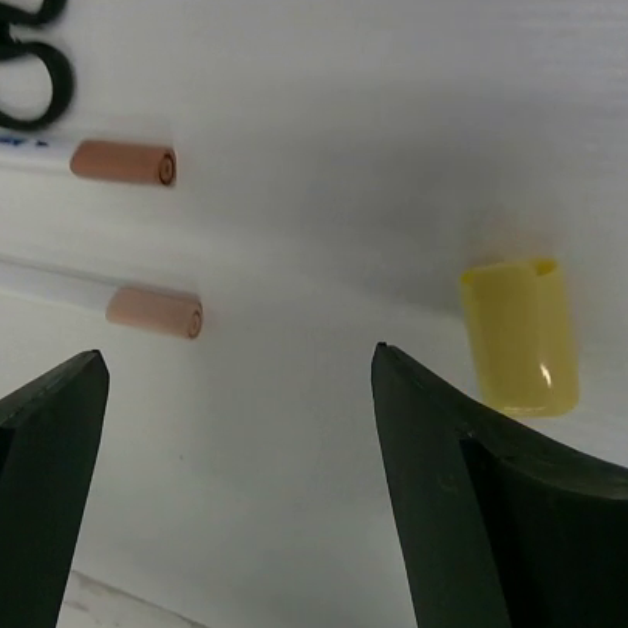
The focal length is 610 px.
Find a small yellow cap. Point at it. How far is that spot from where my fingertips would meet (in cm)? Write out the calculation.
Where the fingertips would meet: pixel (238, 360), depth ≈ 14.9 cm
Small yellow cap: pixel (515, 308), depth ≈ 14.8 cm
Ahead = object depth - fingertip depth = 14.8 - 14.9 = -0.1 cm
Right of the fingertips ≈ 6.7 cm
Down from the fingertips ≈ -1.3 cm
Total distance = √(ahead² + right² + down²) = √((-0.1)² + 6.7² + (-1.3)²) = 6.8 cm
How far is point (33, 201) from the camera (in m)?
0.212
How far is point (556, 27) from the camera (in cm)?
13.3
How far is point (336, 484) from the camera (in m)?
0.211
